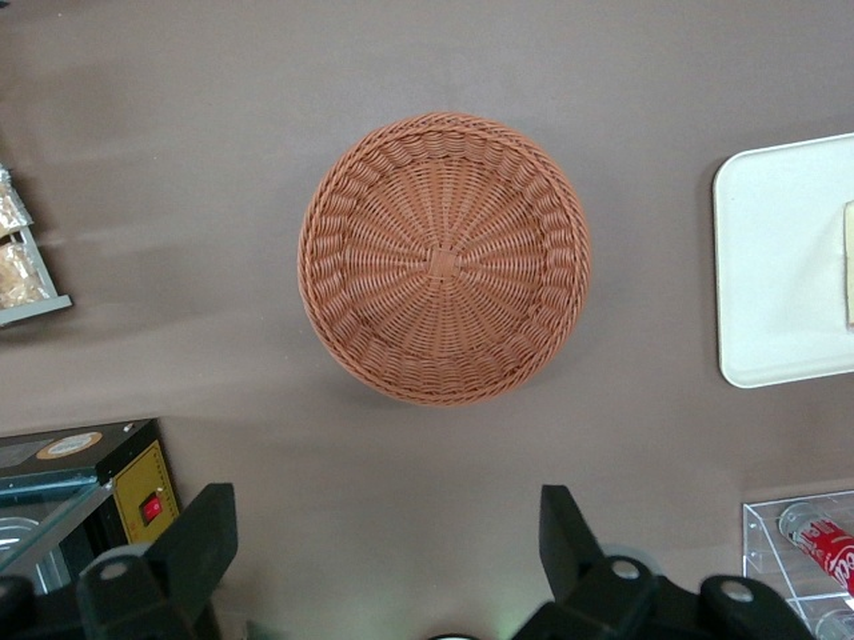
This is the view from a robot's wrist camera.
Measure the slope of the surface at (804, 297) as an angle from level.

Approximately 0°

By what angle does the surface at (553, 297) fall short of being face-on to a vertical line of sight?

Approximately 57°

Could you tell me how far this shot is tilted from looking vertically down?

Approximately 13°

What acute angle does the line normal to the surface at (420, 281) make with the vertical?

Approximately 1°

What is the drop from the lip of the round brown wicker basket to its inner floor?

Approximately 4.7 centimeters

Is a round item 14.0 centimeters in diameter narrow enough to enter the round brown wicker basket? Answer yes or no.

Yes

